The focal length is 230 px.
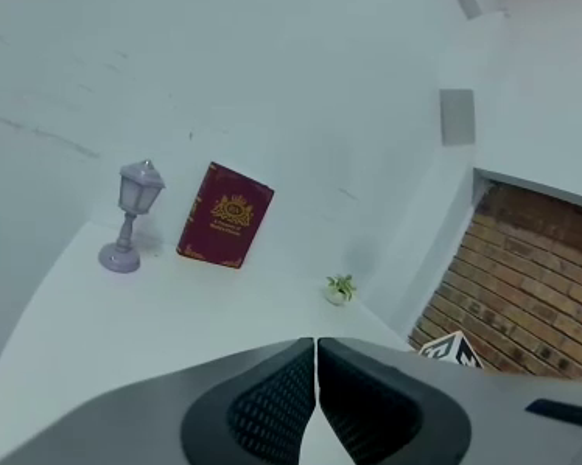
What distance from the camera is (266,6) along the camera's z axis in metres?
0.411

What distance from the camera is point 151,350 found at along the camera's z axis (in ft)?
0.857

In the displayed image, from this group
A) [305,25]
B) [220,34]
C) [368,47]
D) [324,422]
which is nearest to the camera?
[324,422]

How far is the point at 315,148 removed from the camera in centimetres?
60.8

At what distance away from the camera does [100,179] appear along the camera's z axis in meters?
0.419

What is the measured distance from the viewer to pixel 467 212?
84.5 cm

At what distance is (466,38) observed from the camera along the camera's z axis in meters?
0.653

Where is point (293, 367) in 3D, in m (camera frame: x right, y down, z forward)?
(0.000, 0.050, 0.081)

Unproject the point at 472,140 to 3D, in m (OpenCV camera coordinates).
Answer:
(0.702, -0.358, 0.724)

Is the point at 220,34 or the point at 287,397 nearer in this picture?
the point at 287,397

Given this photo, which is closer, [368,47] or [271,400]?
[271,400]

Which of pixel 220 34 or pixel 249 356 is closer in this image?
pixel 249 356

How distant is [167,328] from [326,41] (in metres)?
0.716

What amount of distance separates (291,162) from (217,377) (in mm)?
576

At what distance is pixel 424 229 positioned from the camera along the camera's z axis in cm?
83.4

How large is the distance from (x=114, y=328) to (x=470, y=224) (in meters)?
1.175

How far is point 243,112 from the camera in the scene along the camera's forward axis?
0.498 m

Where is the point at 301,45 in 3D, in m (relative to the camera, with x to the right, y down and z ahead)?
(0.017, -0.459, 0.482)

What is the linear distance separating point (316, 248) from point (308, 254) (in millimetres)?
32

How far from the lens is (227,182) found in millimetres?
506

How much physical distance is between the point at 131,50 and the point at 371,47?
2.041ft

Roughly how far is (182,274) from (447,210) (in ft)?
2.915

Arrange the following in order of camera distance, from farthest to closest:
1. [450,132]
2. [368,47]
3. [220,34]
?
[450,132], [368,47], [220,34]
